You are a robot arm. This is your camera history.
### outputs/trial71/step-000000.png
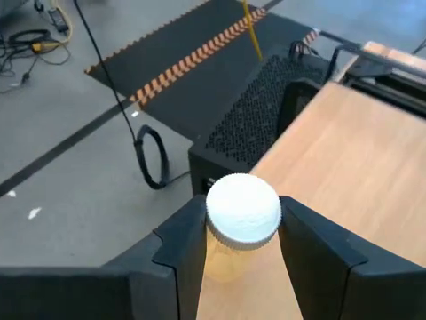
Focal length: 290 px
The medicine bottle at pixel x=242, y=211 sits 0.101 m from the camera.
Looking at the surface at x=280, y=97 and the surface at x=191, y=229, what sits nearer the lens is the surface at x=191, y=229.
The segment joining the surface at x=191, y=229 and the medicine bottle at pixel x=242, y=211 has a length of 0.029 m.
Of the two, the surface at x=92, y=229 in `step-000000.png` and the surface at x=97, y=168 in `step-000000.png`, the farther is the surface at x=97, y=168 in `step-000000.png`.
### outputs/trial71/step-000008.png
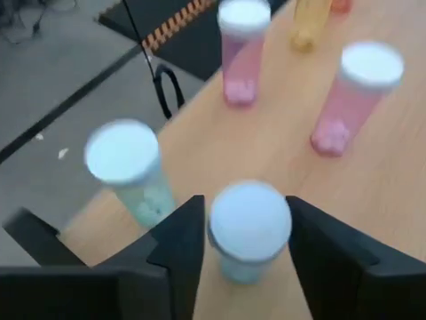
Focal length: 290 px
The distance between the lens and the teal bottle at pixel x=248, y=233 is 0.091 m.
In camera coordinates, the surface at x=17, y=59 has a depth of 1.724 m.
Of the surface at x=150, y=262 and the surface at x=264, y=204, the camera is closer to the surface at x=150, y=262.
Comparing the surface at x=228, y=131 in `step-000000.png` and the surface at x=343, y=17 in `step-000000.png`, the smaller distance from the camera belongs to the surface at x=228, y=131 in `step-000000.png`.
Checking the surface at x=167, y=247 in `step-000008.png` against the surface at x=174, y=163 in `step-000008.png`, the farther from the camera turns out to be the surface at x=174, y=163 in `step-000008.png`.
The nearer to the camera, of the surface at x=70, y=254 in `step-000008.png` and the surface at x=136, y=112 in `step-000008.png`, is the surface at x=70, y=254 in `step-000008.png`.
